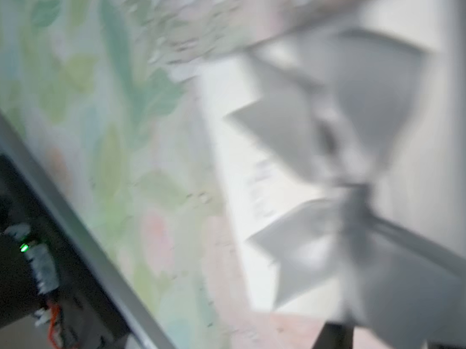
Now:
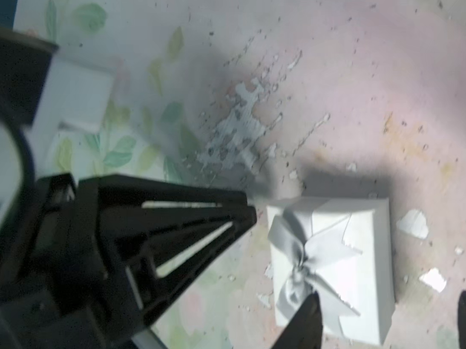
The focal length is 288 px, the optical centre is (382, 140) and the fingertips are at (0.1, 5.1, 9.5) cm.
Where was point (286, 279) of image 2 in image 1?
[293, 215]
